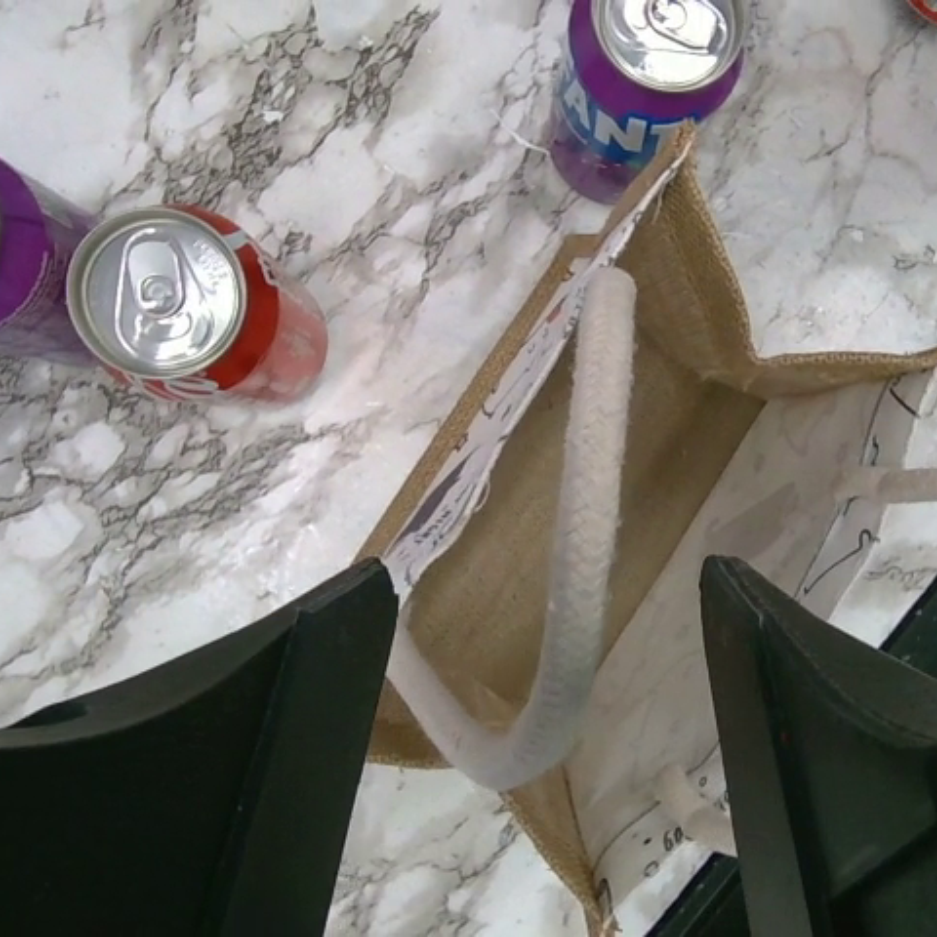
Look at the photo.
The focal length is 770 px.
**Question:** How far are the gripper fingertips from the red can @ (186, 303)?
(A) 26.3 cm (B) 16.7 cm
**Answer:** B

